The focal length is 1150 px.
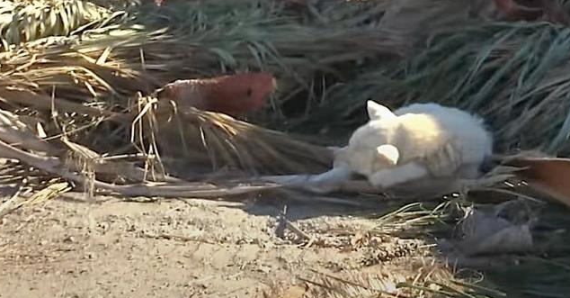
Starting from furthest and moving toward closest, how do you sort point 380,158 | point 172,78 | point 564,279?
point 172,78 → point 380,158 → point 564,279

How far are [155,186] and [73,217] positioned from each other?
0.35 m

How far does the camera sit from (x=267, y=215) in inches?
160

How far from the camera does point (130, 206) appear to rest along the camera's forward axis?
4147mm

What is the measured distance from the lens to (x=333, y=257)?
3720mm

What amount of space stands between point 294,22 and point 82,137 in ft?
3.89

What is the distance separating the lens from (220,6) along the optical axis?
17.6 feet

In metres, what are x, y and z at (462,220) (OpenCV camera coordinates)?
(0.59, 0.24, 3.82)

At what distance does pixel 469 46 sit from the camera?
189 inches

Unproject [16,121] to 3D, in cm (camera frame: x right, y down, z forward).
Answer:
(-106, -11, 455)

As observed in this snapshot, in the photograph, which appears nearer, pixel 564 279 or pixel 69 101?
pixel 564 279

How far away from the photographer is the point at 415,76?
4.79m

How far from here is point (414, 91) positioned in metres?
4.77

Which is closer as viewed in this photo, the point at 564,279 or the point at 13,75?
the point at 564,279

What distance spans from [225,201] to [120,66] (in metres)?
0.94

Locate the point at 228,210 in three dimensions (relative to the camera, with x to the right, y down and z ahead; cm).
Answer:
(-20, 22, 409)

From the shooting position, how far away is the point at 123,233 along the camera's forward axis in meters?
3.93

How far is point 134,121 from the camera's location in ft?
14.8

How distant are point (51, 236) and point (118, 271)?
38cm

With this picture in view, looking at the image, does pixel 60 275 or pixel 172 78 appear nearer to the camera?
pixel 60 275

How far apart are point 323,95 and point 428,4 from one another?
694mm

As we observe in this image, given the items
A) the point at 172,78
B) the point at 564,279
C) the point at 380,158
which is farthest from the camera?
the point at 172,78

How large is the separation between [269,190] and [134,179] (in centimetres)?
53
